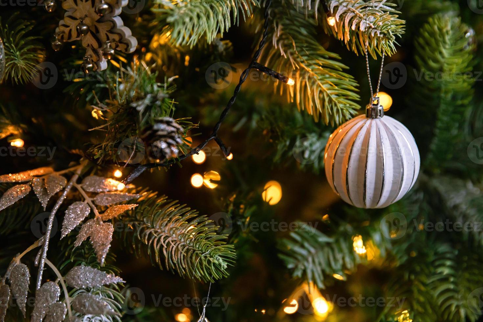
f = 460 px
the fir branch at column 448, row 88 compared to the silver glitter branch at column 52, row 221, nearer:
The silver glitter branch
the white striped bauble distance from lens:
0.306 m
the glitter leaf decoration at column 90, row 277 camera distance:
0.278 m
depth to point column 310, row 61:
0.322 m
